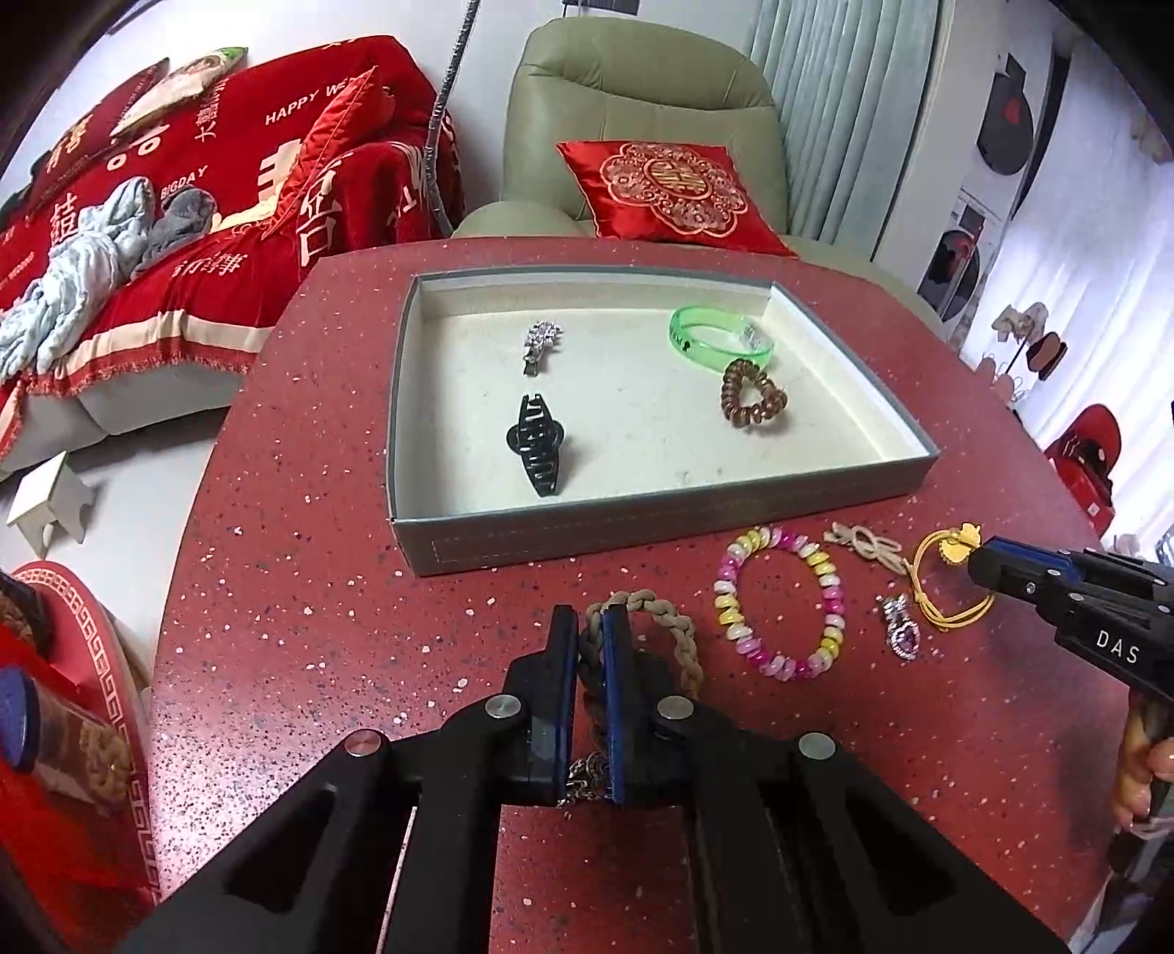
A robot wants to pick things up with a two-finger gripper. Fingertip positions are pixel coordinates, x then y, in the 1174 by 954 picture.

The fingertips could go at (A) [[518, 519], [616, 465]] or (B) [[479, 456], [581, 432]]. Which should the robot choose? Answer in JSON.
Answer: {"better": "B", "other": "misses"}

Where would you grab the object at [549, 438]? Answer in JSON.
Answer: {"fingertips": [[496, 468], [580, 453]]}

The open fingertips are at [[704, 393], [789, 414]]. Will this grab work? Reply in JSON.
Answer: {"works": true}

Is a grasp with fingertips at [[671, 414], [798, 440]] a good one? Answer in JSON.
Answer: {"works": false, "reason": "slips"}

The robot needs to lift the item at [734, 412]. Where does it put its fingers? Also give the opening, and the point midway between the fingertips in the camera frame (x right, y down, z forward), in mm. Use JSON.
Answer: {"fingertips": [[701, 388], [790, 412]], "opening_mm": 57, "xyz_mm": [93, -61, 255]}

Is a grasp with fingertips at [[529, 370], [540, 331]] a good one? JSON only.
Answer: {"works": false, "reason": "too_narrow"}

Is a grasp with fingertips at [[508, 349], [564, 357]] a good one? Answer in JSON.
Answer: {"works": true}

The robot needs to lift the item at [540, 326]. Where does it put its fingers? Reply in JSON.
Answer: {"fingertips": [[501, 341], [570, 357]]}

